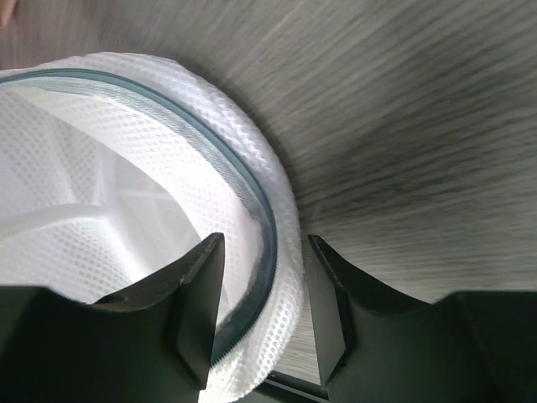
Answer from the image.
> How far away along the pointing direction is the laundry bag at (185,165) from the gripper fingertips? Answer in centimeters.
3.3cm.
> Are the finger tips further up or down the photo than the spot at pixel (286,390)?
Up.
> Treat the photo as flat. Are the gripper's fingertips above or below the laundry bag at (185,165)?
Below.
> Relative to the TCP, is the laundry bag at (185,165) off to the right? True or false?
False.
